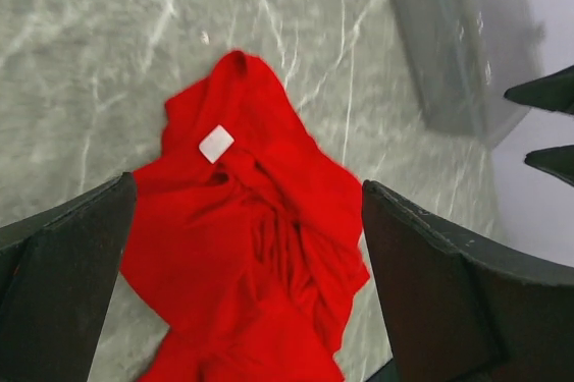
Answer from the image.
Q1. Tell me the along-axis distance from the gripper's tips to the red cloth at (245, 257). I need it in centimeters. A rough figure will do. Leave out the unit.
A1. 5

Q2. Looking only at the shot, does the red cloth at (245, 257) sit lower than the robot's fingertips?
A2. yes

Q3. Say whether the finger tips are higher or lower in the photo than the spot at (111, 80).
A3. lower

